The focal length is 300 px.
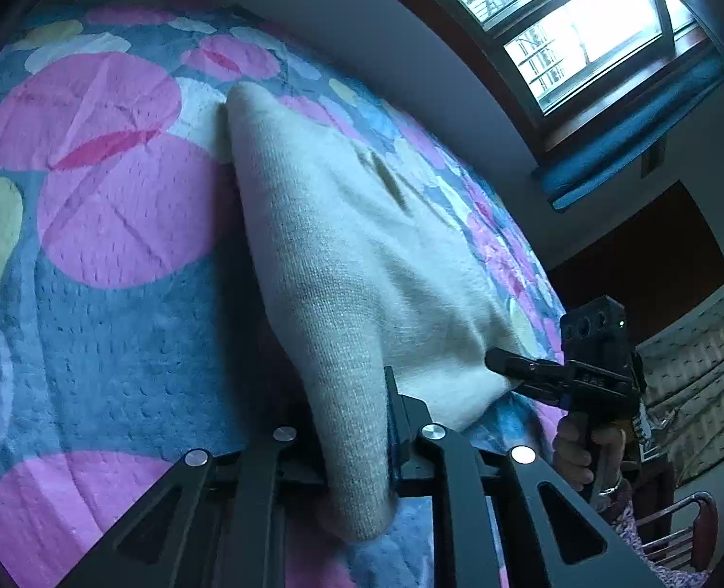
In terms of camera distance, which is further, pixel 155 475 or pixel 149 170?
pixel 149 170

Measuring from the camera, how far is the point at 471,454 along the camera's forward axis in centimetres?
7.0

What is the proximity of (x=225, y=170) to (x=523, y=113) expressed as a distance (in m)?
1.018

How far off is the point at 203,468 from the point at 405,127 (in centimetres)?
60.7

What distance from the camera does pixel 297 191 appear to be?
110 mm

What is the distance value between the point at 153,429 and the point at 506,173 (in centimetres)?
124.2

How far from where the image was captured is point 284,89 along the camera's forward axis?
0.270m

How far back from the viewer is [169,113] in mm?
140

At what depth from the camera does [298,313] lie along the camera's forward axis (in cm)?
9.0

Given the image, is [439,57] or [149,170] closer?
[149,170]

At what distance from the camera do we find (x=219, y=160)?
15.2 cm

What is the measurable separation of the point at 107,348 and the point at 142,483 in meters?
0.048

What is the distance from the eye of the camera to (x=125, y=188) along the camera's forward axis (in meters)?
0.099

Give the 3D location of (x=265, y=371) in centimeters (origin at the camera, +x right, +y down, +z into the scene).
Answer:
(-4.0, 3.2, 11.3)

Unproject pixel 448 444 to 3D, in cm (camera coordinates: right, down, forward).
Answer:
(2.5, 4.4, 7.4)

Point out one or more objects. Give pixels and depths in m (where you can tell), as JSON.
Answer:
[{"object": "window", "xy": [587, 36]}, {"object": "bedspread", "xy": [118, 318], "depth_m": 0.079}, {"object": "wooden chair", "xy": [703, 537]}, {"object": "small cream knit garment", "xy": [357, 251]}]

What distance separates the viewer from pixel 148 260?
0.314 ft

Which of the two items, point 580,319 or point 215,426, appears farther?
point 580,319
